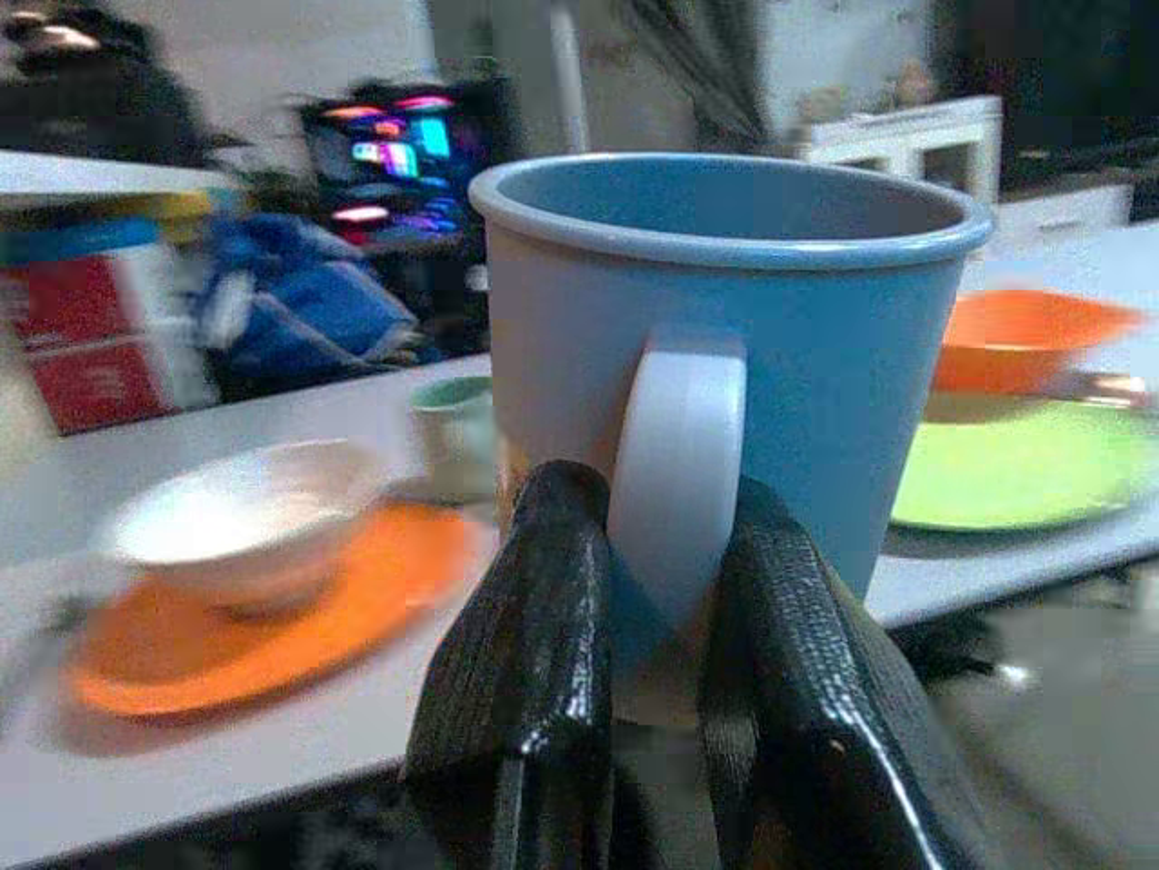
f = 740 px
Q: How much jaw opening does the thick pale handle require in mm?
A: 12 mm
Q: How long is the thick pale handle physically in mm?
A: 36 mm
